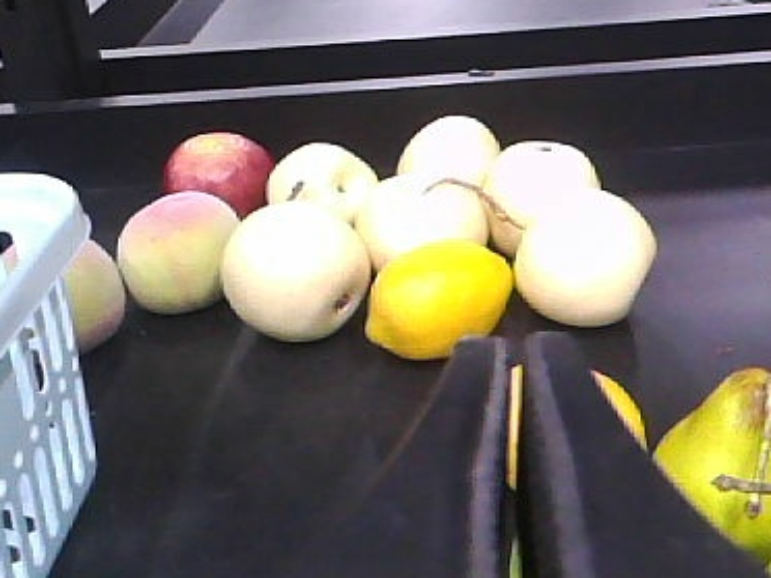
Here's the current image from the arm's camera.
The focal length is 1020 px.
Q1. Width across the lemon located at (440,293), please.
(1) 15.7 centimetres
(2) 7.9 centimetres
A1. 2

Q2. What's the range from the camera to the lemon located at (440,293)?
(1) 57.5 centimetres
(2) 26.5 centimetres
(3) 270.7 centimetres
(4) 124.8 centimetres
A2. 1

